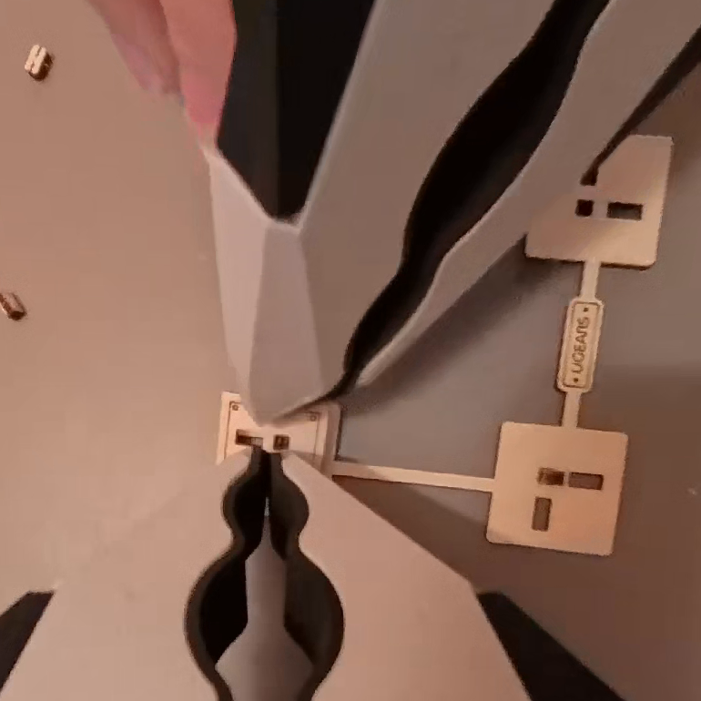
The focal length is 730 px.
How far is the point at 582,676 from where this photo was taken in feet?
0.27

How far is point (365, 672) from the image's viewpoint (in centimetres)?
7.9

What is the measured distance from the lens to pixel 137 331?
6.52 inches

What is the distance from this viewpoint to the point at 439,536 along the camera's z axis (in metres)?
0.16

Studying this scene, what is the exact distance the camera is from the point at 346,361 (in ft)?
0.42

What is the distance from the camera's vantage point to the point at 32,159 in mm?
174
